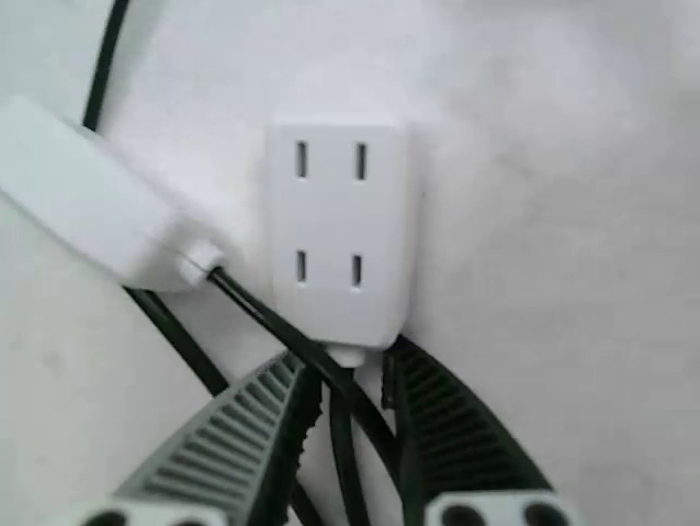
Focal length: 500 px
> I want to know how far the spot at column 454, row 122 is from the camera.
Around 11 centimetres
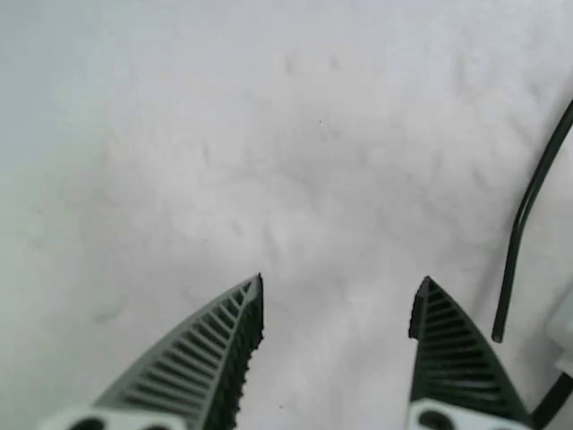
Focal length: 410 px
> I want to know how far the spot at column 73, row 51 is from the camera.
Around 18 centimetres
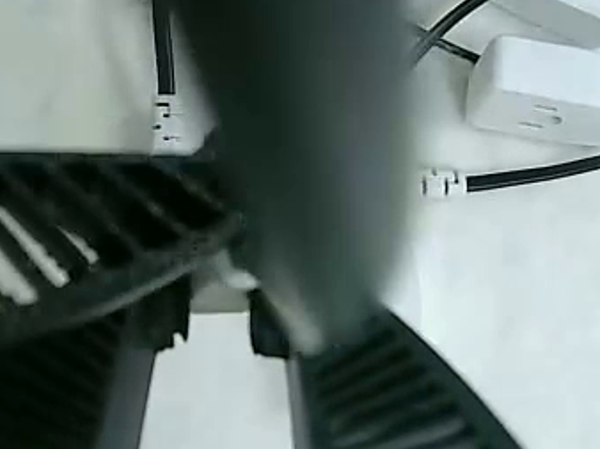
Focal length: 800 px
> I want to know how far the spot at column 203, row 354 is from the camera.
Around 24 centimetres
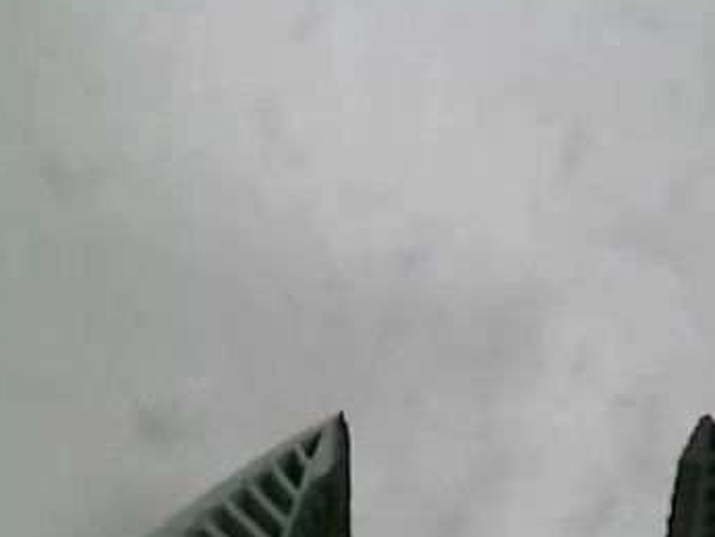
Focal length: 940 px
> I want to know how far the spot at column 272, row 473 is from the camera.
Around 12 centimetres
